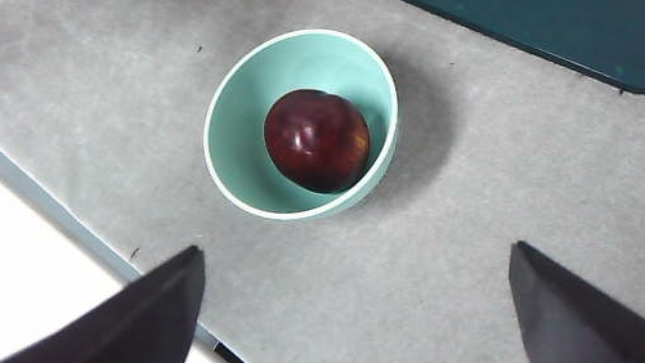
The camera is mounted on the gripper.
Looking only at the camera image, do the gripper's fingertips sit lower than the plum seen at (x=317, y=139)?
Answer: yes
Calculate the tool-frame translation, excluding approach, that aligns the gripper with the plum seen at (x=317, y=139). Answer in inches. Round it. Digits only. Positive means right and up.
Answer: (-1, -2)
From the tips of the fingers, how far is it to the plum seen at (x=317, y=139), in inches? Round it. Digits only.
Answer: 8
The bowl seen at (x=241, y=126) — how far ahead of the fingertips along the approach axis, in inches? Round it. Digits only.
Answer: 9
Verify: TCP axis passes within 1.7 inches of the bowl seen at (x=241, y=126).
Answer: no
